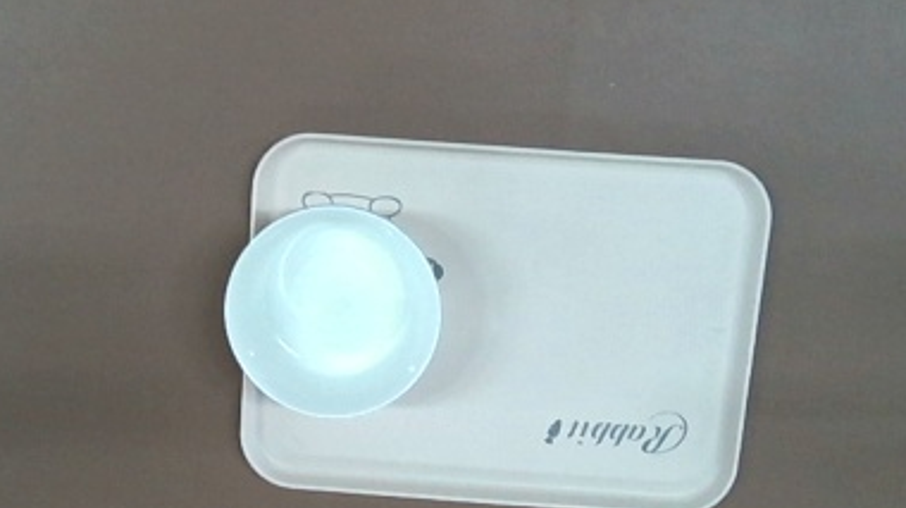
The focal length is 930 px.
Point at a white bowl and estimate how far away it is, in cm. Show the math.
Location: (330, 311)
Endpoints: (225, 311), (439, 311)
Apparent size = 439 - 225 = 214 px
True size ≈ 12.0 cm
Depth = focal length * true size / apparent size = 930 * 12.0 / 214 = 52.1 cm
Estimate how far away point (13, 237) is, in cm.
56.6
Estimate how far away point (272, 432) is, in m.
0.577
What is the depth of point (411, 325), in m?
0.535
